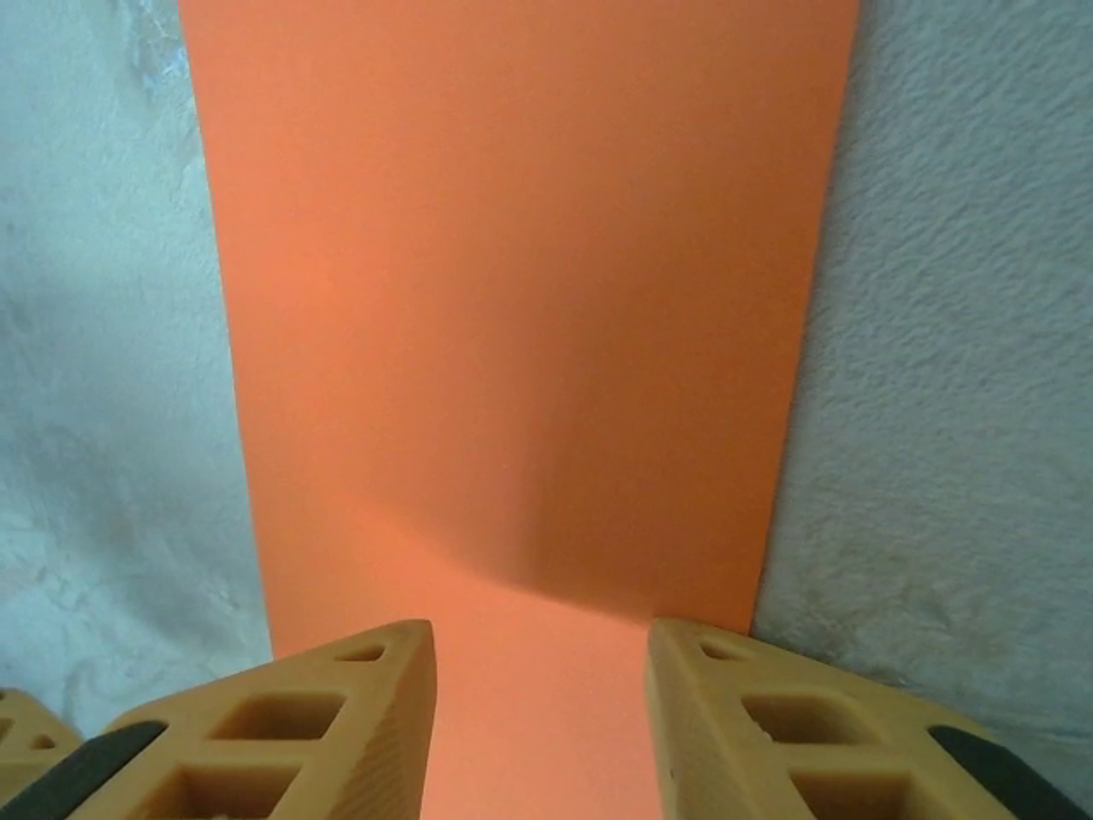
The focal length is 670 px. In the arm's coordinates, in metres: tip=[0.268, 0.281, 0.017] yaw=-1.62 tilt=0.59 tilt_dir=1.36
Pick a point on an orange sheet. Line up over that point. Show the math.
Orange sheet: pixel (518, 226)
Going straight down, the gripper lands at: (574, 620)
Error right in the picture ≈ -0.007 m
Error up in the picture ≈ 0.057 m
Picture right, in the arm's axes = (cos(yaw), sin(yaw)) = (cos(-1.62), sin(-1.62)) = (-0.049, -0.999)
Picture up, in the arm's axes = (-sin(yaw), cos(yaw)) = (0.999, -0.049)
Move = error right * picture right + error up * picture up = -0.007 * (-0.049, -0.999) + 0.057 * (0.999, -0.049) = (0.057, 0.004) m
Target = tip + move = (0.268, 0.281) + (0.057, 0.004) = (0.325, 0.285) m
Length of the move = sqrt(0.057^2 + 0.004^2) = 0.057 m
Lined up before the move (within 0.02 m)? 0.057 >= 0.02, so no
